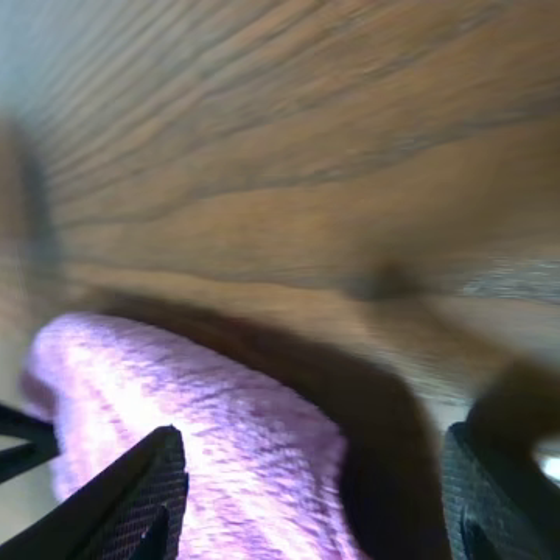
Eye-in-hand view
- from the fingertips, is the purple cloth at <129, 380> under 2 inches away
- no
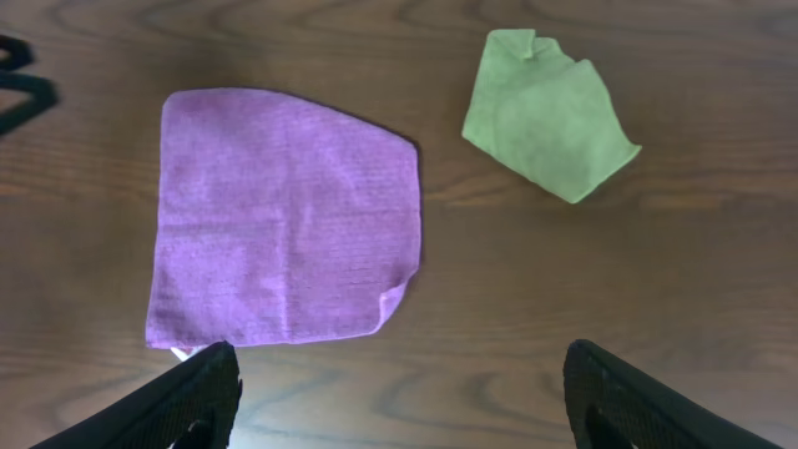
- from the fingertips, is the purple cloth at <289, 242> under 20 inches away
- yes
